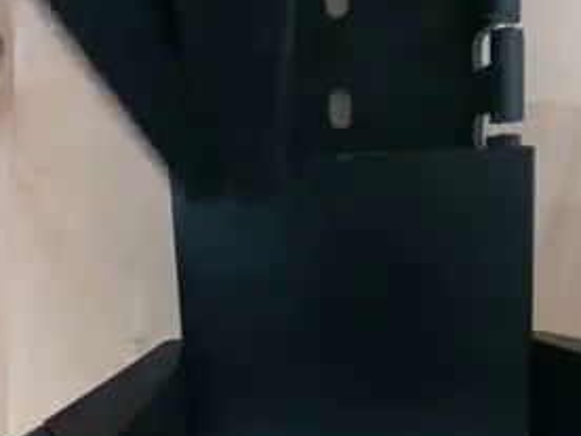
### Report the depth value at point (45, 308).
Approximately 153 millimetres.

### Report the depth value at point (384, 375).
Approximately 97 millimetres.

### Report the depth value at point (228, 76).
Approximately 62 millimetres.

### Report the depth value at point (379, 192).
Approximately 94 millimetres.

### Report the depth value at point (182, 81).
Approximately 65 millimetres.

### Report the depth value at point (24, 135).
Approximately 151 millimetres.

